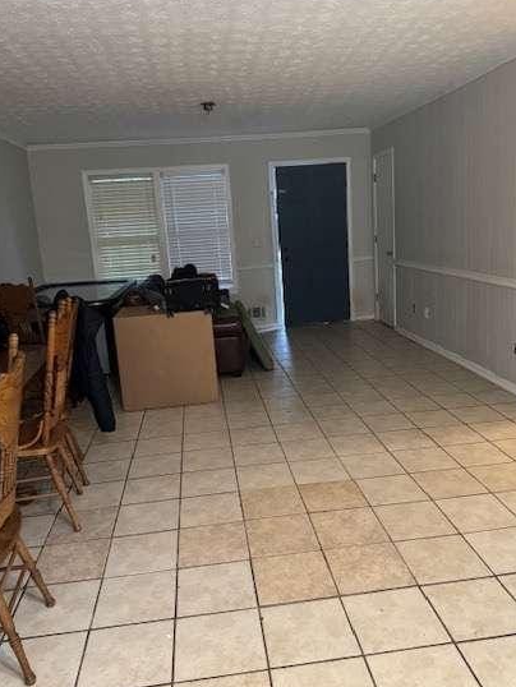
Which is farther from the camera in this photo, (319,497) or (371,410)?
(371,410)

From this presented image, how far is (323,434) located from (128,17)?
8.49ft

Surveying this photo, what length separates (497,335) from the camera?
13.8 ft

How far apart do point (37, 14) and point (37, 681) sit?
2.72 meters

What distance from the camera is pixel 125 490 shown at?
298cm

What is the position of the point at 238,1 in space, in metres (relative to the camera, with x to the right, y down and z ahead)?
(-0.09, -1.59, 2.49)

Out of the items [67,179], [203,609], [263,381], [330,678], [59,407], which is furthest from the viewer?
[67,179]

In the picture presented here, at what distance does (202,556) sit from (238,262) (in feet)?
15.9

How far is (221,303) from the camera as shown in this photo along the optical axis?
5.33 m

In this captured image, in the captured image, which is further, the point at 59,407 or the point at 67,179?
the point at 67,179

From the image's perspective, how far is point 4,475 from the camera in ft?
5.70

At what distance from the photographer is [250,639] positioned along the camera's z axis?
6.14ft

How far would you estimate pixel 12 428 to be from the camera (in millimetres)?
1727

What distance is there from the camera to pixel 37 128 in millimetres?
5224

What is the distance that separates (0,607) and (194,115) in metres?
4.47

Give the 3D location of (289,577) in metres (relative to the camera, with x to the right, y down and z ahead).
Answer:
(0.12, 0.92, 2.17)

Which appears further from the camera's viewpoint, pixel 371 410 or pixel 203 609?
pixel 371 410

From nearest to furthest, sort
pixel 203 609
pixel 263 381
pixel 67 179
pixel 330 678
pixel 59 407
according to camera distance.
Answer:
pixel 330 678 < pixel 203 609 < pixel 59 407 < pixel 263 381 < pixel 67 179

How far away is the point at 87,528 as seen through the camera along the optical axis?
2641 mm

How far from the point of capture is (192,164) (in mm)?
6495

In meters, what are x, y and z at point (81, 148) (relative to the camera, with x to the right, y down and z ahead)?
(-2.05, -2.26, 6.29)

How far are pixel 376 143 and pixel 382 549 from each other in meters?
5.36

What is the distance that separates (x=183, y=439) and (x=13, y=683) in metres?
1.94
